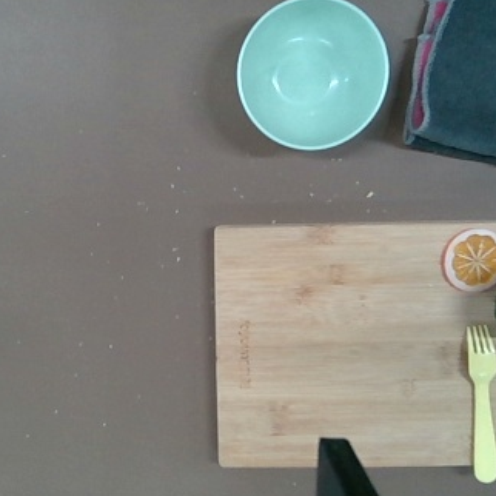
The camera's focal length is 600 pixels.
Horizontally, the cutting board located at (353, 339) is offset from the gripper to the right.
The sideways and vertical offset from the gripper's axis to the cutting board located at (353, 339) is 168 mm right and 81 mm down.
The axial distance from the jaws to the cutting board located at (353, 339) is 378 mm.
